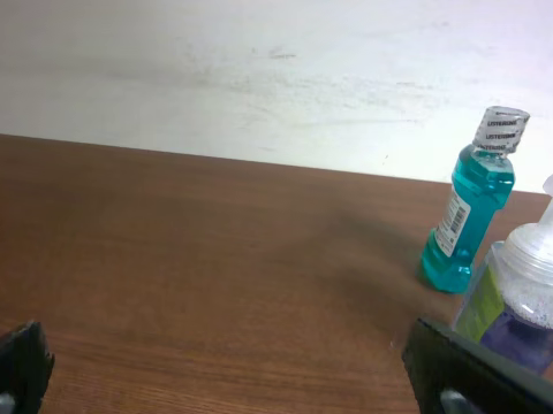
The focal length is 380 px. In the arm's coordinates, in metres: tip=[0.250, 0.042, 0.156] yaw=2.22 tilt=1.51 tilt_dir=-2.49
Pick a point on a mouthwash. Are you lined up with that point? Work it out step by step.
Mouthwash: at (482, 177)
Where the gripper would land if lowered vertically: below the picture
Error right in the picture ≈ 0.215 m
Error up in the picture ≈ 0.219 m
Picture right, in the arm's axes = (cos(yaw), sin(yaw)) = (cos(2.22), sin(2.22)) = (-0.605, 0.797)
Picture up, in the arm's axes = (-sin(yaw), cos(yaw)) = (-0.797, -0.605)
Move = error right * picture right + error up * picture up = 0.215 * (-0.605, 0.797) + 0.219 * (-0.797, -0.605) = (-0.305, 0.039) m
Goal = tip + move = (0.250, 0.042) + (-0.305, 0.039) = (-0.055, 0.081) m
Length of the move = sqrt((-0.305)^2 + 0.039^2) = 0.307 m
Lined up (within 0.02 m)? 0.307 >= 0.02, so no
